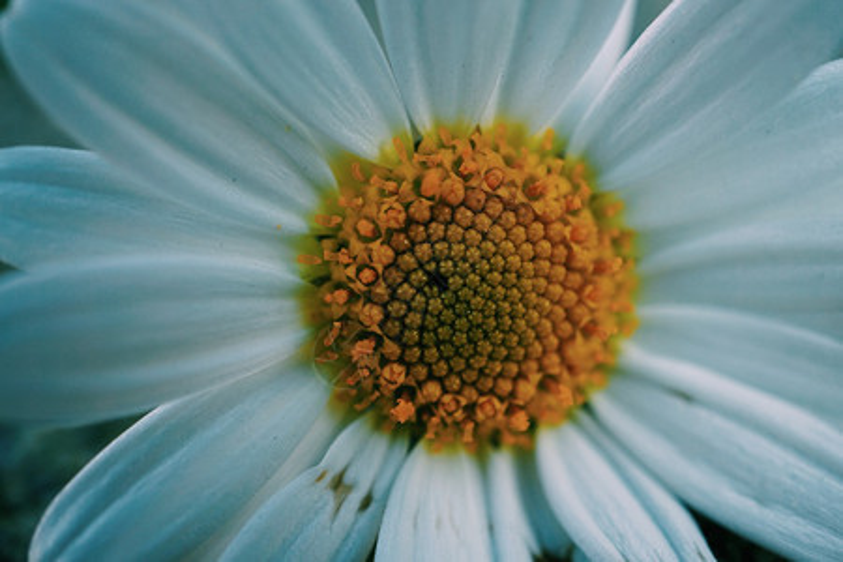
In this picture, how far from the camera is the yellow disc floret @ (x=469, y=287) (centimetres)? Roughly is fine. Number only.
6
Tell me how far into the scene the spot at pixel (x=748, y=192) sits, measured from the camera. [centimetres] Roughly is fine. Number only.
6
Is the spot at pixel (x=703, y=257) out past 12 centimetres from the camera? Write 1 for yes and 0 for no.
0
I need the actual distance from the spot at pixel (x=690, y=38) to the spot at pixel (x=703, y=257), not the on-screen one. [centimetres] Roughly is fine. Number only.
1
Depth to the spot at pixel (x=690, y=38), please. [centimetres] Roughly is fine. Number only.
6
